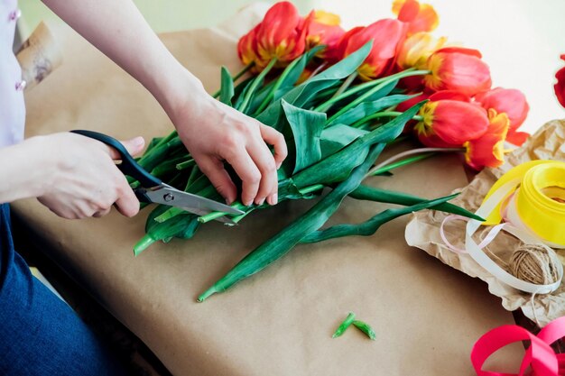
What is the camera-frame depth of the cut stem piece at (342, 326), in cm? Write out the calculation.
Edges: (353, 313), (333, 338)
Physical span across the view ≈ 3.5 cm
Span in pixels = sqrt((353 - 333)^2 + (338 - 313)^2) = 32 px
Focal length ≈ 540 px
Depth = focal length * physical span / span in pixels = 540 * 3.5 / 32 = 59.1 cm
